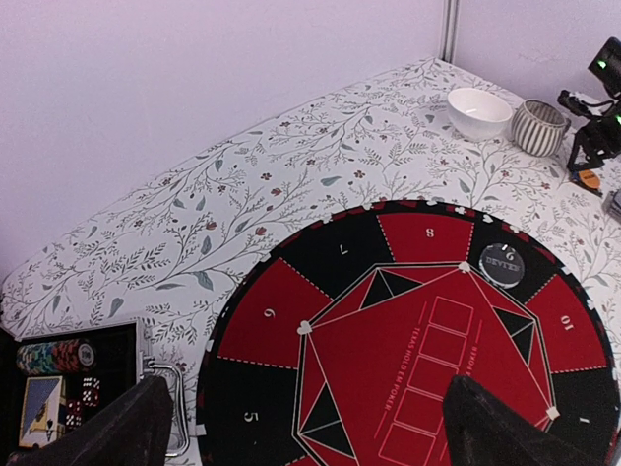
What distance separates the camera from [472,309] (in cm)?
34.0

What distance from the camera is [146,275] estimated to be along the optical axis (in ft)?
1.341

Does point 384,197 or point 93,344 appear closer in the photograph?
point 93,344

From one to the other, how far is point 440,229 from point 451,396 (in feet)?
1.155

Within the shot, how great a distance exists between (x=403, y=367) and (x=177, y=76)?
19.72 inches

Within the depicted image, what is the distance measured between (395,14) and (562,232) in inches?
22.16

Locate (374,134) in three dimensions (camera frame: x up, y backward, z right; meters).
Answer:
(0.170, -0.557, 0.111)

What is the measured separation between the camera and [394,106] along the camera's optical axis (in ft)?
2.006

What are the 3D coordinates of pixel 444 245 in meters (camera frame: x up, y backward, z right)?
(-0.016, -0.399, 0.168)

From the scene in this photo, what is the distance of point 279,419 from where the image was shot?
0.945ft

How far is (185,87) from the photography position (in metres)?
0.471

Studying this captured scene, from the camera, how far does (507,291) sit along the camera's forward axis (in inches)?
13.73

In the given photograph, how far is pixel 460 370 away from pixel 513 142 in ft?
1.440

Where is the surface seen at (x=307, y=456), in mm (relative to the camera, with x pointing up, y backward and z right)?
(-206, -263, -2)

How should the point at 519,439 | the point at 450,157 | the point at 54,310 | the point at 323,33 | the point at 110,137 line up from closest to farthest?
the point at 519,439 → the point at 54,310 → the point at 110,137 → the point at 450,157 → the point at 323,33

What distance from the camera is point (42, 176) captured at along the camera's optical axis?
0.395m

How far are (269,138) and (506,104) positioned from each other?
1.405 feet

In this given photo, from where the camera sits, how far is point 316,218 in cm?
44.7

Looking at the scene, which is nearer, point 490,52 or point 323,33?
point 323,33

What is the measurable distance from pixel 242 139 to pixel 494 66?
2.162ft

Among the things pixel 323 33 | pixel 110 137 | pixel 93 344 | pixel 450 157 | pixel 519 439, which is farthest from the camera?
pixel 323 33

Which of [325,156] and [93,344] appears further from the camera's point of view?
[325,156]

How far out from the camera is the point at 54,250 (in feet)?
1.476
